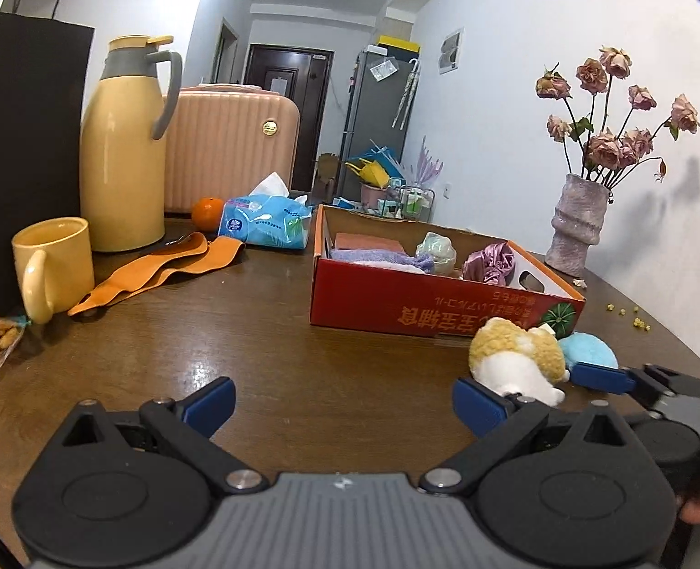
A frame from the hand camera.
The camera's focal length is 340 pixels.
In camera coordinates, the yellow mug at (55,265) has a depth of 22.7 centimeters.
The box at (437,310) sits 32.4 centimeters from the camera.
The pale green ball at (437,251) is at a depth of 46.8 centimeters.
Subtracting the depth of the hamster at (514,356) from that of the orange cloth strip at (164,269) gives 11.4 centimeters.
As the crow flies, the yellow mug at (55,265) to the orange cloth strip at (164,269) is 14.1 centimeters.
Between the yellow thermos at (123,150) and the tissue pack at (267,217), the lens is nearest to the yellow thermos.
